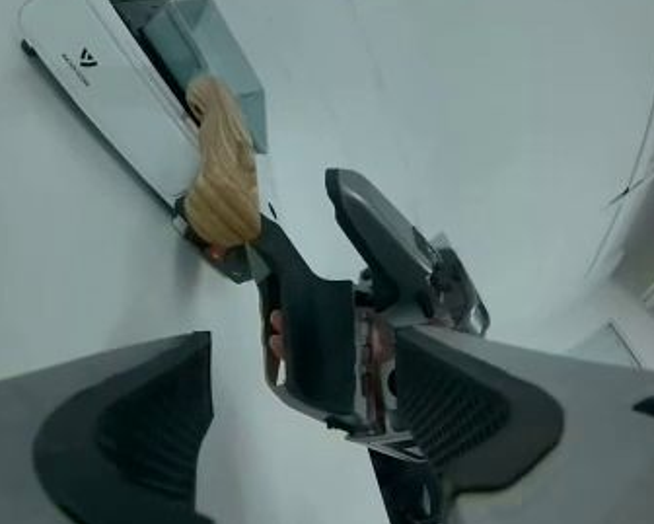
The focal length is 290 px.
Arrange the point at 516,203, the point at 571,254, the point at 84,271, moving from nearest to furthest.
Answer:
the point at 84,271, the point at 516,203, the point at 571,254

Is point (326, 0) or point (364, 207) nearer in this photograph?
point (364, 207)

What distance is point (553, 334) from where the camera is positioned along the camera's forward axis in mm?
2009

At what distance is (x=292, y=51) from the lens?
381mm

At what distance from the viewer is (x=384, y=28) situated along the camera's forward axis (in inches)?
14.93

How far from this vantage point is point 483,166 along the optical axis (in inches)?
26.27

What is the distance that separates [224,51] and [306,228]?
426 millimetres

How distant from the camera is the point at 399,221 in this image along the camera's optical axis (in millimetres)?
159

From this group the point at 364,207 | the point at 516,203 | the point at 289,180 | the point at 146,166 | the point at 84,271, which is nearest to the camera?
the point at 364,207

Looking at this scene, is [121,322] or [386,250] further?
[121,322]

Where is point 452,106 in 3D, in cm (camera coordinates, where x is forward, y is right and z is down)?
(52.0, 26.4, -30.6)

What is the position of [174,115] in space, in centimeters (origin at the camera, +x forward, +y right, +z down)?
(19.0, -11.9, -10.9)

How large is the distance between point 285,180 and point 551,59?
670 mm

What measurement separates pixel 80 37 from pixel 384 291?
26.3 cm

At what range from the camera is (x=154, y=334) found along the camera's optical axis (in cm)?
21.0

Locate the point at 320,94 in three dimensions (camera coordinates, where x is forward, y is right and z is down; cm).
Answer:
(44.8, -0.9, -28.5)

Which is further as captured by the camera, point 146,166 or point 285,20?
point 285,20

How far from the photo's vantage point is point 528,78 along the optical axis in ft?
1.652

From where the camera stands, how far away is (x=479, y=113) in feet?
1.796

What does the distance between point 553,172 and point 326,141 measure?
0.748 meters

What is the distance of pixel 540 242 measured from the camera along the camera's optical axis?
105.4cm

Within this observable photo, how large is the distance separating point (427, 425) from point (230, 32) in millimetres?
464

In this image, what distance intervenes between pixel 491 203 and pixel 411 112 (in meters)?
0.432
